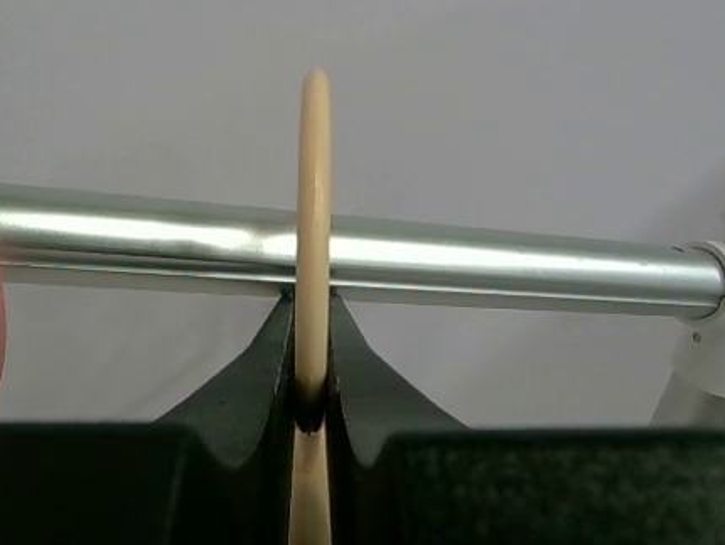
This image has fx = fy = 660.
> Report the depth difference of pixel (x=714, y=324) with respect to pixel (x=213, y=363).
-190 mm.
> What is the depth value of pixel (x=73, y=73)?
290 mm.
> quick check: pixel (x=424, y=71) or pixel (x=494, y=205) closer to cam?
Pixel (x=424, y=71).
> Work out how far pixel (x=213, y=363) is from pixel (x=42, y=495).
366 mm.
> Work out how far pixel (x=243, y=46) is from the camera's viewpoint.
308 mm.
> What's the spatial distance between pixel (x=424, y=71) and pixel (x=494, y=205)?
97 mm.
